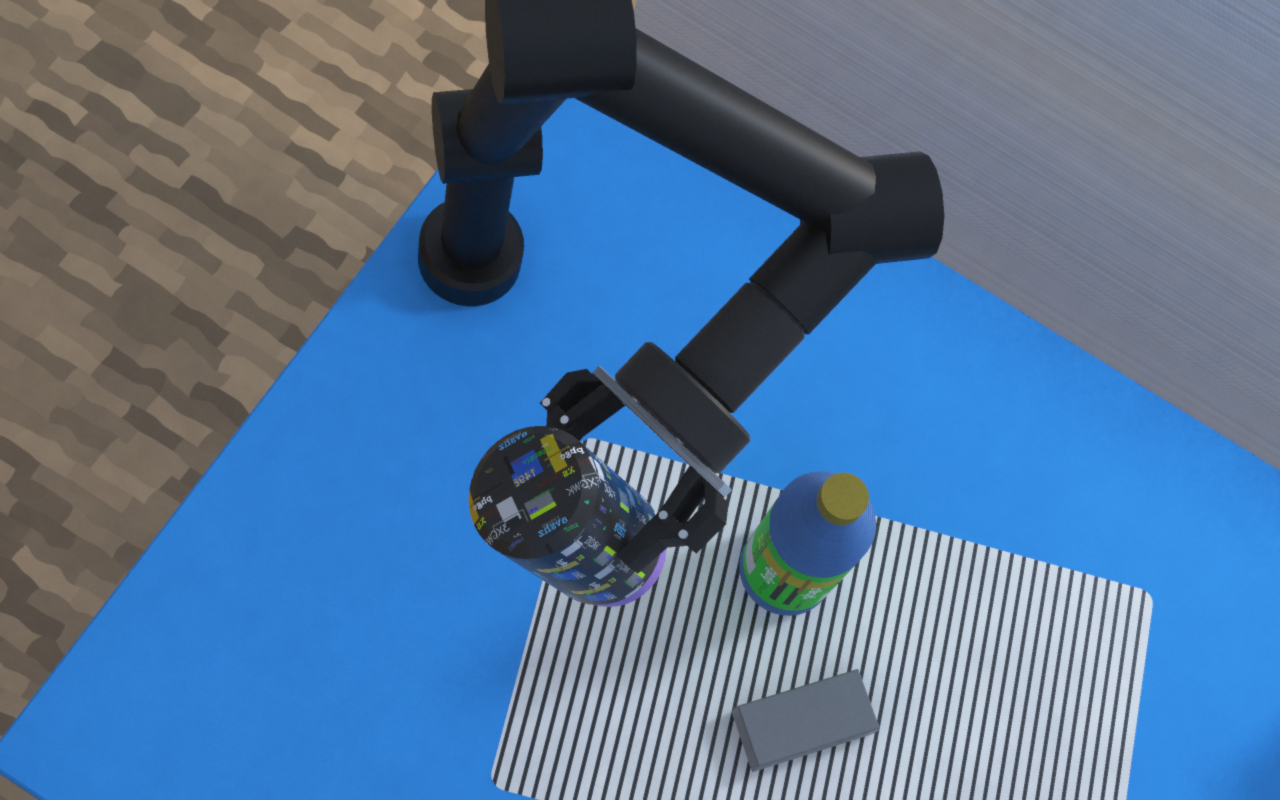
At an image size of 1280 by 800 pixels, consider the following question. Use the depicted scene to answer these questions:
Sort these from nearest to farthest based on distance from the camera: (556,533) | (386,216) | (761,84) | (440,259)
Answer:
(556,533) < (440,259) < (761,84) < (386,216)

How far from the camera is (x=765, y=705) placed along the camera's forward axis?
124.1 cm

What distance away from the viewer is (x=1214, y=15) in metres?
1.35

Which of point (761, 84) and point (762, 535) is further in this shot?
point (761, 84)

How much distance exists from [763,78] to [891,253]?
2.574 feet

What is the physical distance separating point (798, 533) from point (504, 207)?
29.1 cm

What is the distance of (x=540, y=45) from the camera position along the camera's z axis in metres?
0.84

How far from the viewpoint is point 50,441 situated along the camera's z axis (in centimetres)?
221.3

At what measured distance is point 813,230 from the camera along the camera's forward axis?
0.97 m

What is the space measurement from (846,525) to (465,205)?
323 millimetres

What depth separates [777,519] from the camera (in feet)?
3.88

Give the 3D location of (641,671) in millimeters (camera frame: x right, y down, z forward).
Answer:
(1, 183, 1259)

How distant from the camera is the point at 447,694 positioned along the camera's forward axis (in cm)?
123.6

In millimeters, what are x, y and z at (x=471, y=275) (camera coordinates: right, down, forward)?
(-118, -87, 1305)

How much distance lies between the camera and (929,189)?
0.96m

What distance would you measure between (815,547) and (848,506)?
43mm

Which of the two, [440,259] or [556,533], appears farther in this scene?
[440,259]
